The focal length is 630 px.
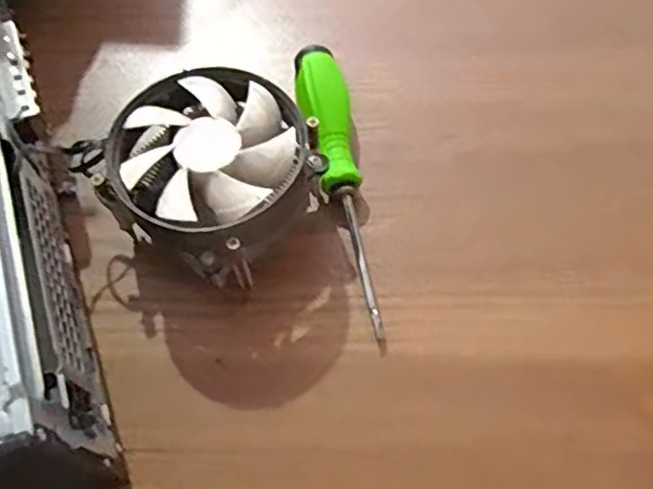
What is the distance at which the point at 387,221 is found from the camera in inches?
14.00

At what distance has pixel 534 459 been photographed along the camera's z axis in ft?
0.972

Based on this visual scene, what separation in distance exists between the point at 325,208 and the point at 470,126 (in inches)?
4.21

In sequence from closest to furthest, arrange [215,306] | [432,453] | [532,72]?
[432,453], [215,306], [532,72]

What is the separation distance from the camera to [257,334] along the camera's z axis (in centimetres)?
32.6

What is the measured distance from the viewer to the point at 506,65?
408 millimetres

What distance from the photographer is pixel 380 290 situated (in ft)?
1.098

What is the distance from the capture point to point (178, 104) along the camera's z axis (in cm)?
33.5

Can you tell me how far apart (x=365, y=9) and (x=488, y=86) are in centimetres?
10.2

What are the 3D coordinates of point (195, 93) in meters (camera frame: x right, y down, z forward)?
(-0.067, -0.077, 0.321)

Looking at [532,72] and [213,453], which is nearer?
[213,453]

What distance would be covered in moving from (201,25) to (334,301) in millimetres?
225

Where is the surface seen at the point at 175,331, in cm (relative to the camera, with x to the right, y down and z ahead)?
(-7.9, 4.6, 32.8)

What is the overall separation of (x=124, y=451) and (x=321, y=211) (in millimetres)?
160

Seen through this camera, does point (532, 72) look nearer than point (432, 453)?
No

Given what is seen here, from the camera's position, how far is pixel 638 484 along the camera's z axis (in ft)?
0.940

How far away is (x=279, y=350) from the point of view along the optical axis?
32.3 cm

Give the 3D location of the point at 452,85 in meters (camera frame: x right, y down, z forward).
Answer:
(0.080, -0.102, 0.404)

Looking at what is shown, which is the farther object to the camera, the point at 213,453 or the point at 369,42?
the point at 369,42

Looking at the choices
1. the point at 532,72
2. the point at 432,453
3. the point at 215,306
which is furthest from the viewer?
the point at 532,72

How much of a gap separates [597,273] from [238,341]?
192 mm

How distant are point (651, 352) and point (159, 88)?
279 millimetres

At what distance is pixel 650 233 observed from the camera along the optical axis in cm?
34.1
